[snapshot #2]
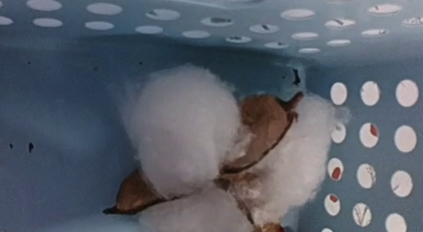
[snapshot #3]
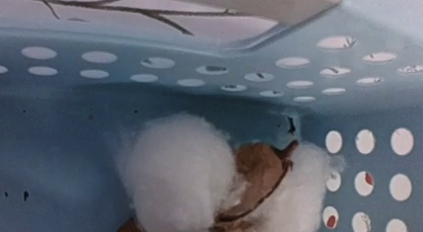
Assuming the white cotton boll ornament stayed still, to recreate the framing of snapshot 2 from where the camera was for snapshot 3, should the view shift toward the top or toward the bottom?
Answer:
toward the bottom
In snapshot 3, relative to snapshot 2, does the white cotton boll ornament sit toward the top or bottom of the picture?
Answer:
bottom
